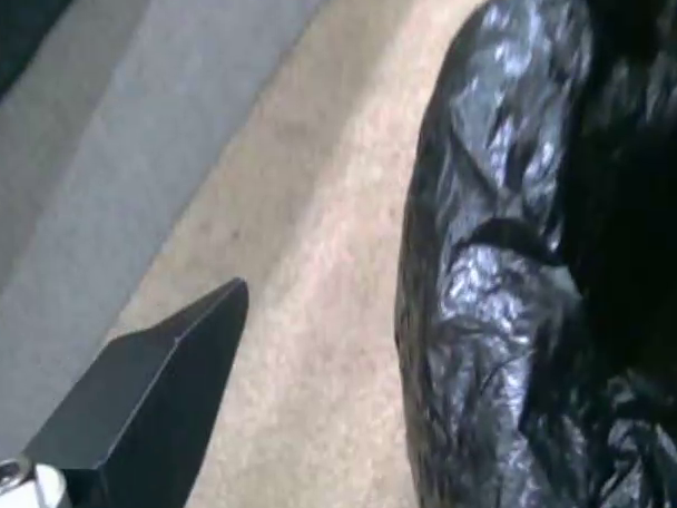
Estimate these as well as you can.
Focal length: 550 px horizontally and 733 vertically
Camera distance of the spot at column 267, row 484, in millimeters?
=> Around 365 millimeters.
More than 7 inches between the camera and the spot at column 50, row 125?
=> yes
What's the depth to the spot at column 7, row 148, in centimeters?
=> 30.6 centimeters from the camera.
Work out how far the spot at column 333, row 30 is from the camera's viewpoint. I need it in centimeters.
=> Around 52.1 centimeters.
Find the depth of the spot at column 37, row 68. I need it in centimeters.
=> 30.6 centimeters.
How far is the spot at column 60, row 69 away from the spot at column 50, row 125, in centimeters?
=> I'd say 2.4 centimeters.
